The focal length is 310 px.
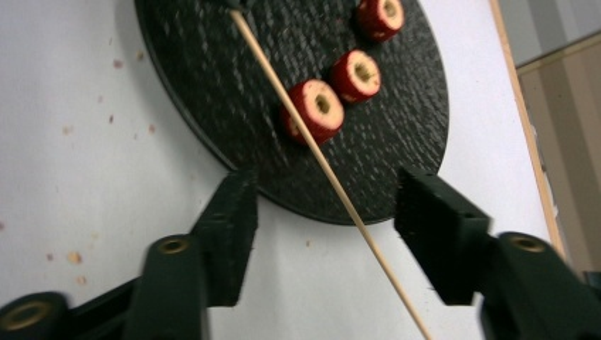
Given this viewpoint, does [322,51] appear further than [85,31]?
Yes

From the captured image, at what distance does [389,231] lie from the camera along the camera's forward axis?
19.7cm

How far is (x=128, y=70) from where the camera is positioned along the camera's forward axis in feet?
0.422

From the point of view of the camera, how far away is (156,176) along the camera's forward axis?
0.126 metres

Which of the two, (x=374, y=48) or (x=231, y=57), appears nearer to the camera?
(x=231, y=57)

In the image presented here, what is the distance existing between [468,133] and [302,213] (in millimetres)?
218

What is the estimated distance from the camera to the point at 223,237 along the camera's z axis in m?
0.066

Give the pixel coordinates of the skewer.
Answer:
(333, 176)

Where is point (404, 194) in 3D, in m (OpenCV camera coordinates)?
(0.033, 0.008, 0.096)

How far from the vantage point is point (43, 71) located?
11.2 centimetres

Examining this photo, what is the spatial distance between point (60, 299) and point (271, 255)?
100 mm

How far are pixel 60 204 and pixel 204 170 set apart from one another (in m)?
0.053

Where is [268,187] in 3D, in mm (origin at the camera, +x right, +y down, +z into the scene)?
(-13, 8, 129)

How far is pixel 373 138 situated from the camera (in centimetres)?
18.8

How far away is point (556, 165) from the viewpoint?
3.874 ft

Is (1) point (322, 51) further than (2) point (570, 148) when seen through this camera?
No

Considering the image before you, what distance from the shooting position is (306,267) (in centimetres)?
15.7

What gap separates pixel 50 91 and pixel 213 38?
0.066 meters
